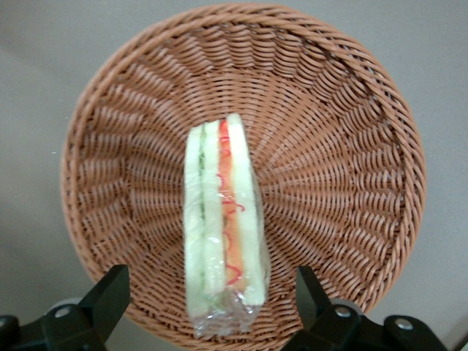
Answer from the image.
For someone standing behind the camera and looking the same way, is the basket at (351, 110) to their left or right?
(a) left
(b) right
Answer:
b
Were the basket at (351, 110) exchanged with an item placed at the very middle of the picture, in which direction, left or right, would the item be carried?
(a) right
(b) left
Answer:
a
